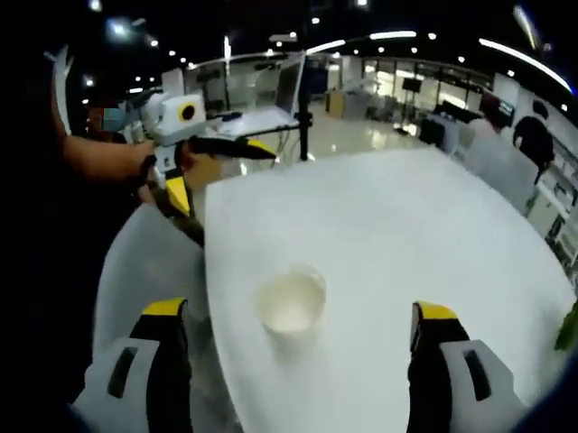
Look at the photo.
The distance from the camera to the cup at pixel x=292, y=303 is eighteen centimetres.
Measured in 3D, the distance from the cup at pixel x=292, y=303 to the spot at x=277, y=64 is six hundred thirty centimetres.
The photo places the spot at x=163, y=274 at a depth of twenty-five centimetres.
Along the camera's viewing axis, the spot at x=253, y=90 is four hundred eighty-four centimetres out.
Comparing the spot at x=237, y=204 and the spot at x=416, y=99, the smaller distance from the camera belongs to the spot at x=237, y=204.
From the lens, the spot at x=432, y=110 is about three hundred fifty centimetres away.
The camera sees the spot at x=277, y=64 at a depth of four hundred thirty-two centimetres.
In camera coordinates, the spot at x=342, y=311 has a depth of twenty-seven centimetres.
